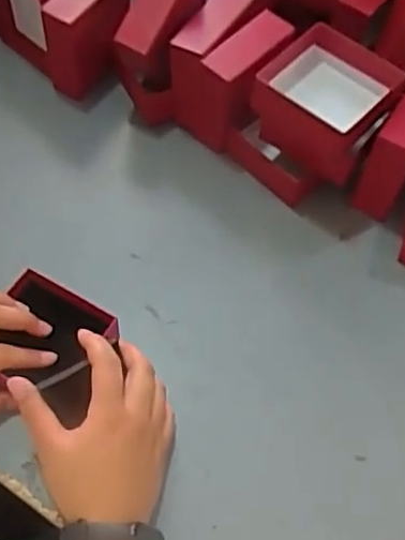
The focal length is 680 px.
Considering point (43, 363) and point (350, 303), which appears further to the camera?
point (350, 303)

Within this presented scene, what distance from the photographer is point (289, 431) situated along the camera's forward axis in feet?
1.735

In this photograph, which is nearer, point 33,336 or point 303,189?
point 33,336

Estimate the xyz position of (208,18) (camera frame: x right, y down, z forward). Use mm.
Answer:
(4, -223, 655)

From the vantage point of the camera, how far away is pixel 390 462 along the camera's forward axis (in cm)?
51.7

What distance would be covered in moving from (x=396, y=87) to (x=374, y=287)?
6.41 inches

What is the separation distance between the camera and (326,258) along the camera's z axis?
0.609 meters

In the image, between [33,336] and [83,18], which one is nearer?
[33,336]

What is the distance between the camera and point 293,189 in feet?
2.079

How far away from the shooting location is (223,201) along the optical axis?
649 millimetres

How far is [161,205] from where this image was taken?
2.137 ft

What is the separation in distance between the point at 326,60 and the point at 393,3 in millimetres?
116

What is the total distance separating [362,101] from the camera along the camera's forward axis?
59.9 centimetres

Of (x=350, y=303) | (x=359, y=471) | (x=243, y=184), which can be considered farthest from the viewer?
(x=243, y=184)

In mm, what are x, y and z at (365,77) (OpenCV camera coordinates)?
(137, -159, 618)

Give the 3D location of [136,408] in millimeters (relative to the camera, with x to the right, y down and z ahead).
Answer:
(-46, 97, 471)

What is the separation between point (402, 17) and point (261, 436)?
0.439 m

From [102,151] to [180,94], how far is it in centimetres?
9.9

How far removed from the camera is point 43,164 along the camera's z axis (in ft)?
2.233

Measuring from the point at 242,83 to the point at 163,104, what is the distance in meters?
0.109

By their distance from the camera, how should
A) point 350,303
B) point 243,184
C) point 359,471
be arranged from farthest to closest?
point 243,184 > point 350,303 > point 359,471

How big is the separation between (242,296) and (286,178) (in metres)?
0.119

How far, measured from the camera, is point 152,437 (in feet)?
1.556
